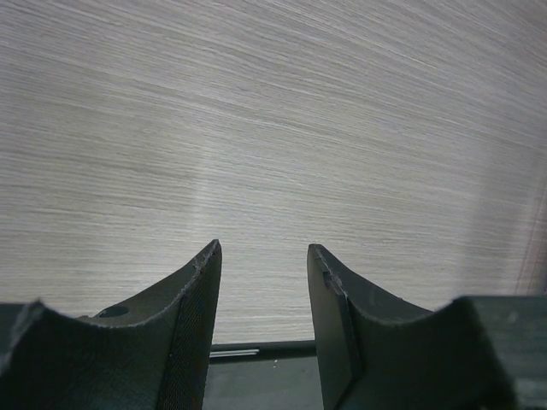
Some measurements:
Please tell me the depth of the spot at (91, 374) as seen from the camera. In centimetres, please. Around 4.4 centimetres.
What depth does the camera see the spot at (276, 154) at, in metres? About 0.323 metres.
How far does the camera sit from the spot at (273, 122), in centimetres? 31.6 centimetres, roughly.
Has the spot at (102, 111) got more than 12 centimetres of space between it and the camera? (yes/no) yes
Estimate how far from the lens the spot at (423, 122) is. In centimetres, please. It's about 39.1 centimetres away.
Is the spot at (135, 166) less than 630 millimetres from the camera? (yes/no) yes
